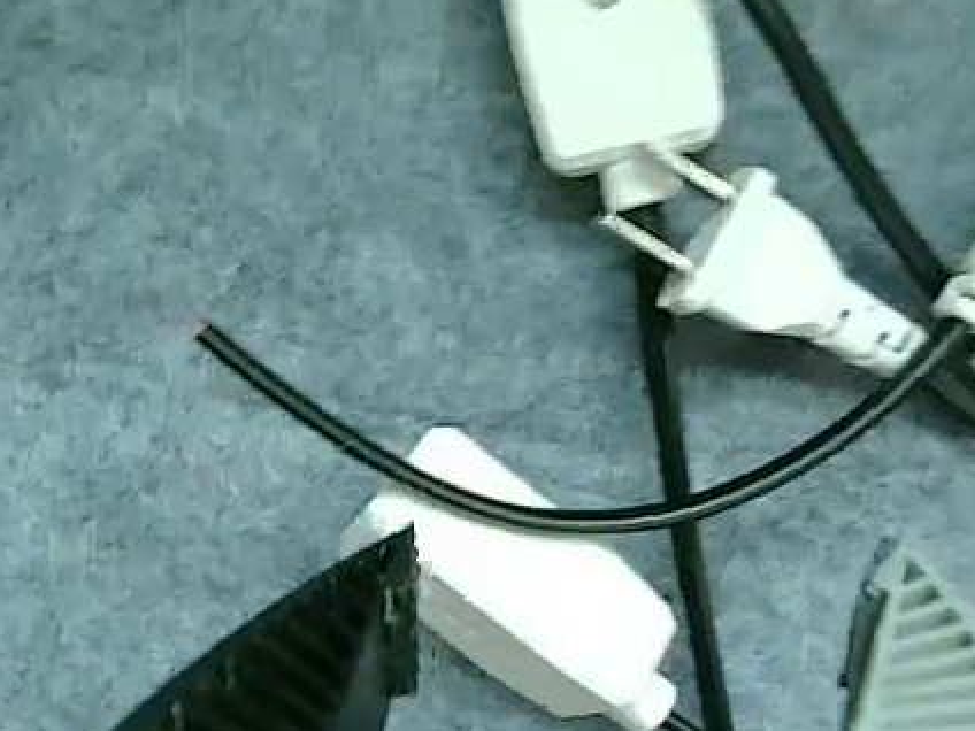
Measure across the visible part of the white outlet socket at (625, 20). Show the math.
Actual size ≈ 2.9 cm
Opposite edges: (511, 45), (709, 3)
Size in pixels = √((709 − 511)² + (45 − 3)²) = 202 px
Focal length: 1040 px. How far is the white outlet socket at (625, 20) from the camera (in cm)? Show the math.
Depth = focal length × actual size ÷ size in pixels = 1040 × 2.9 ÷ 202 = 14.9 cm
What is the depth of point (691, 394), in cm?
17.2
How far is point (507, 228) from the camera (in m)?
0.173
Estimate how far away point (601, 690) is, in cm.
15.8
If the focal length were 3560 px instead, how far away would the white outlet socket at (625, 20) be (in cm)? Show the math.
Depth = focal length × actual size ÷ size in pixels = 3560 × 2.9 ÷ 202 = 51.1 cm
